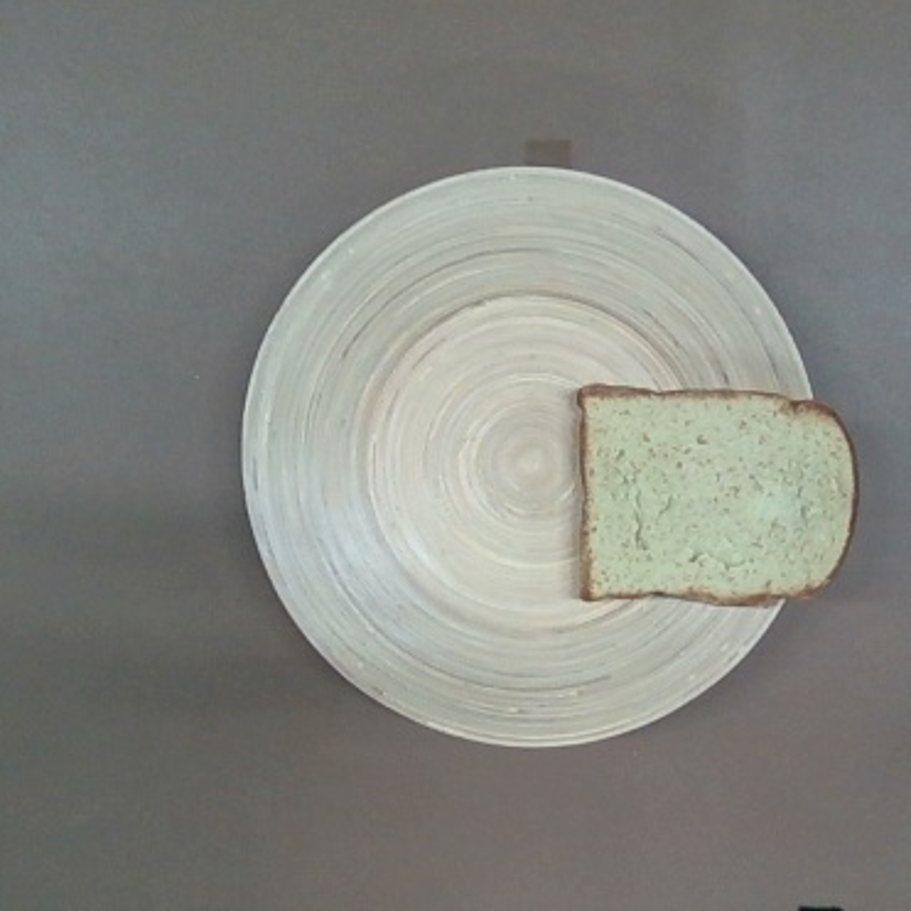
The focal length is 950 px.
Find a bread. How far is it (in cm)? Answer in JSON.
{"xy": [715, 492], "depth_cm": 49.3}
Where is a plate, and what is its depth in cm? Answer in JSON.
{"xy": [428, 357], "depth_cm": 51.2}
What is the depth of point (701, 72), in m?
0.50
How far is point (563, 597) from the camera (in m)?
0.54
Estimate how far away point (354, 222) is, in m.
0.51
